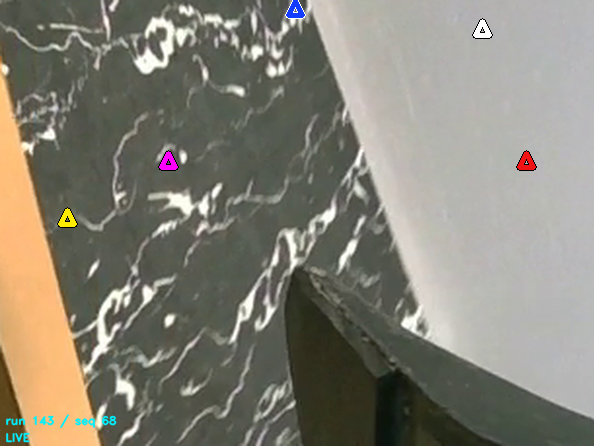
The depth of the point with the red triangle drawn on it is 24.6 inches.
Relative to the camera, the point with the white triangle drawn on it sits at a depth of 23.3 inches.
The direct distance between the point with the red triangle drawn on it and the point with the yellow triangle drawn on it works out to 14.1 inches.
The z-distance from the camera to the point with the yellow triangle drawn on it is 15.1 inches.
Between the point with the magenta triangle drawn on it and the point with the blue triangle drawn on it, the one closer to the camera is the point with the magenta triangle drawn on it.
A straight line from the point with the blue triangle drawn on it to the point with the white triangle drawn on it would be 4.9 inches long.
